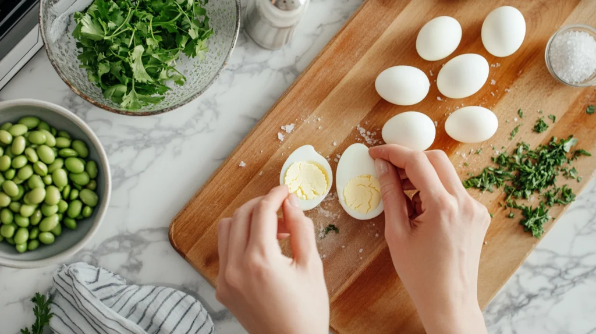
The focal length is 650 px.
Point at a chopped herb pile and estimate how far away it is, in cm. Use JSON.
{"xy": [532, 179], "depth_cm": 55.7}
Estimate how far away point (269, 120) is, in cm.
54.6
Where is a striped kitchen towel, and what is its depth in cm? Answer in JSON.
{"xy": [121, 306], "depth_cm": 53.0}
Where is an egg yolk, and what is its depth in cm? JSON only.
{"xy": [305, 180], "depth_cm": 53.8}
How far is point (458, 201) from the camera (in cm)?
51.7
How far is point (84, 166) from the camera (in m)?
0.50
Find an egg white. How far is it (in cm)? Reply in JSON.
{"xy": [352, 170], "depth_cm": 54.3}
